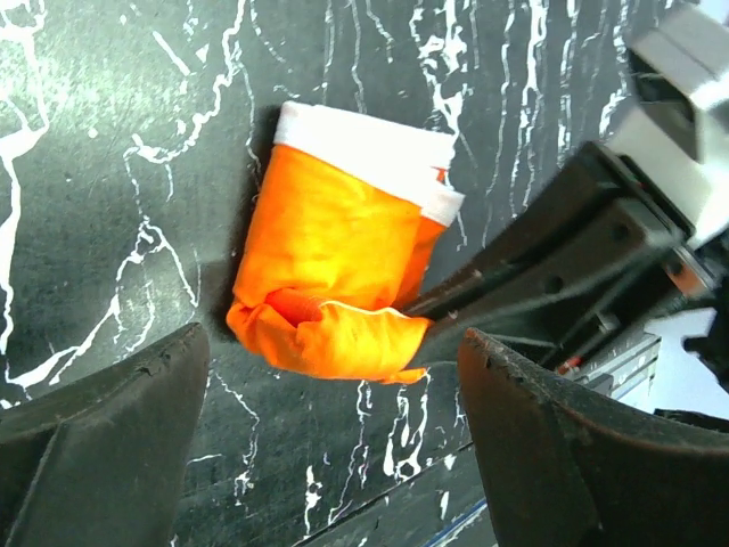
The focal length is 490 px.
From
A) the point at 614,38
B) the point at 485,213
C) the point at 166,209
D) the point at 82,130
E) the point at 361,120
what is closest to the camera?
the point at 82,130

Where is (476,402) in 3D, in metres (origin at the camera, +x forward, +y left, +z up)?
(0.132, -0.030, -0.034)

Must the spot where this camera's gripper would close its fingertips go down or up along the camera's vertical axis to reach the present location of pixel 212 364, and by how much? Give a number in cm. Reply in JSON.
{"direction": "down", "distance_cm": 2.0}

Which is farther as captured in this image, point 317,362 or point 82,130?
point 317,362

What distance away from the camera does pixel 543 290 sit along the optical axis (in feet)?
0.697

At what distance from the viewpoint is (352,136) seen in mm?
205

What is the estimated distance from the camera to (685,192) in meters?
0.196

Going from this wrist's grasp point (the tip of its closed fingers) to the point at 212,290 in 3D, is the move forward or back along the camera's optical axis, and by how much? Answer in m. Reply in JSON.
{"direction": "forward", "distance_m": 0.053}

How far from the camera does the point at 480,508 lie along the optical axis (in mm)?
420

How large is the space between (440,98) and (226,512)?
0.247 meters

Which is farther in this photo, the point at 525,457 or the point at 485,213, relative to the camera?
the point at 485,213

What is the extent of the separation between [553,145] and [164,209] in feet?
1.061

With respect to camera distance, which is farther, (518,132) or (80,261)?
(518,132)

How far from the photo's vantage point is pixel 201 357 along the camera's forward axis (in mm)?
141

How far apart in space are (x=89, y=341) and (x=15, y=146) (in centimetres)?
6.9

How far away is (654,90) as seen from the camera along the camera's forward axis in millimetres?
187

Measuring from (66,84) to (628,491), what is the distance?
0.179 m

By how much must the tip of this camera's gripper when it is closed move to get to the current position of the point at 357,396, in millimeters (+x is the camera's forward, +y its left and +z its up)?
(131, -6, -50)

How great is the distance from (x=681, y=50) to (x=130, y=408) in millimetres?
198

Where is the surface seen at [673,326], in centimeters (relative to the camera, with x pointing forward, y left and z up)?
(72.6, -44.4, -7.6)

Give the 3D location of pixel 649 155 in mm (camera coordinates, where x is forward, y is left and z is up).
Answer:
(206, -116, 48)

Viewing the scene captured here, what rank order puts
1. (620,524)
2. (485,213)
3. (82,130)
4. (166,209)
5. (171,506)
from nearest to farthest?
(620,524) → (171,506) → (82,130) → (166,209) → (485,213)

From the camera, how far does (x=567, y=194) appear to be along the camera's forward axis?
213 millimetres

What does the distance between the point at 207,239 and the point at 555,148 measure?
31.4 centimetres

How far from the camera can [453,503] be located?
387mm

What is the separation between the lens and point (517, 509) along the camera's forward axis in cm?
10.2

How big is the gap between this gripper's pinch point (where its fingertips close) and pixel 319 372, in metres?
0.046
